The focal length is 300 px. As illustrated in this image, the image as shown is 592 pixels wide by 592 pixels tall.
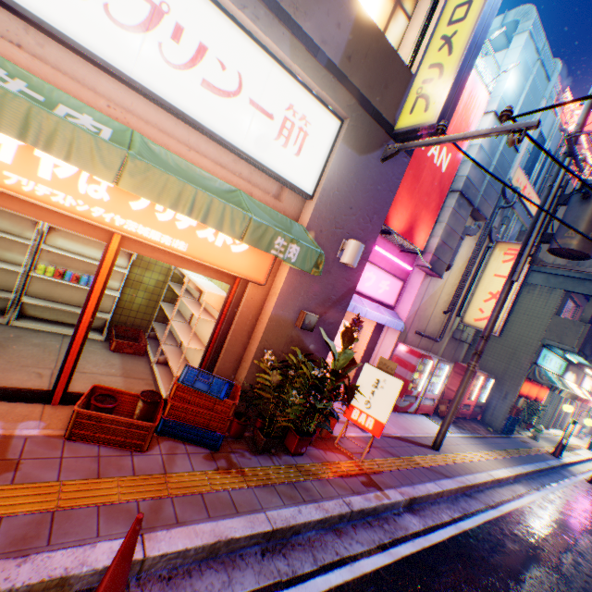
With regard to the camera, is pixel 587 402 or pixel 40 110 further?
pixel 587 402

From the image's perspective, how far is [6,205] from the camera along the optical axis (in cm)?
321

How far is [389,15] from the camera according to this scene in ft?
17.3

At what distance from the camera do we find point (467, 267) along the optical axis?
35.4 ft

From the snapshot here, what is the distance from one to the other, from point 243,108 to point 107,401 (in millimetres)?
4223

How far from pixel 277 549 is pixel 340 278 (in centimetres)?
397

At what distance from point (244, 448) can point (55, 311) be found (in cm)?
477

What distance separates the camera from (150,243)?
3840 millimetres

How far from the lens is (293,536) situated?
11.8 feet

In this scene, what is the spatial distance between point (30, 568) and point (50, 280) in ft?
17.0

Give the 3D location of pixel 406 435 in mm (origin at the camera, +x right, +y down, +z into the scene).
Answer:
(2941, 3704, 7875)

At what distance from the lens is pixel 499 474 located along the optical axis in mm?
7766

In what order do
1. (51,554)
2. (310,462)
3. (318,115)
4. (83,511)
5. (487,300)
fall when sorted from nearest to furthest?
1. (51,554)
2. (83,511)
3. (318,115)
4. (310,462)
5. (487,300)

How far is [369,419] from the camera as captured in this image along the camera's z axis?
228 inches

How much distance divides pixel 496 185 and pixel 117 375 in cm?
1201

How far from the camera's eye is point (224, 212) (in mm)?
3305

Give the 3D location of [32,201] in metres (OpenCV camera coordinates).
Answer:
(-2.79, -1.01, 3.14)

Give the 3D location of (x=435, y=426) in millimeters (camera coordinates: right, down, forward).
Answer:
(4530, 4260, 9633)

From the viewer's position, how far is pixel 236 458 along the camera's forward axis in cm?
427

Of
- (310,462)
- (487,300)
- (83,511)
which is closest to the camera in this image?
(83,511)

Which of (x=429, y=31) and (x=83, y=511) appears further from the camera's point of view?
(x=429, y=31)

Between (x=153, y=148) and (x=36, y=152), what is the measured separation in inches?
44.1

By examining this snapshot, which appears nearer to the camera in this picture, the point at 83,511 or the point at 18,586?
the point at 18,586
